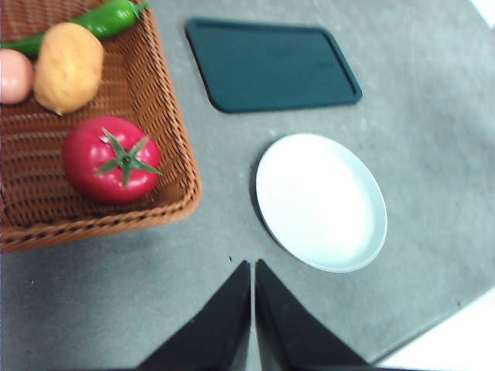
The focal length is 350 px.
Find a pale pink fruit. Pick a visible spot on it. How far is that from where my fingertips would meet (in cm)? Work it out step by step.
Where the fingertips would meet: pixel (256, 270), depth: about 12.3 cm
Pale pink fruit: pixel (15, 76), depth: about 32.8 cm
Forward = object depth - fingertip depth = 32.8 - 12.3 = 20.5 cm
Right of the fingertips: about -22.3 cm
Down from the fingertips: about -13.2 cm
Total distance = sqrt(forward^2 + right^2 + down^2) = sqrt(20.5^2 + (-22.3)^2 + (-13.2)^2) = 33.0 cm
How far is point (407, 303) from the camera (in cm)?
44.2
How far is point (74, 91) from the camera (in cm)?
33.2
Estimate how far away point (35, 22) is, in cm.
39.1
